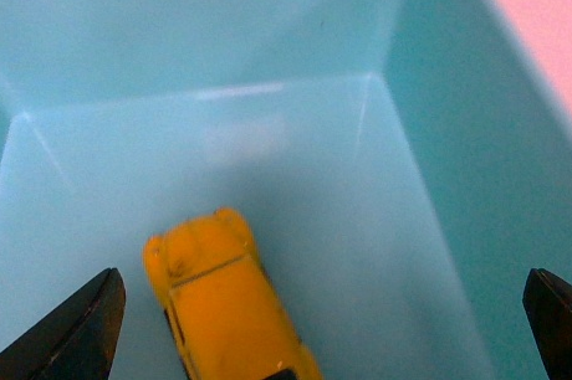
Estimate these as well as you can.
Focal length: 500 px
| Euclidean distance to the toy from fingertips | 0.083 m |
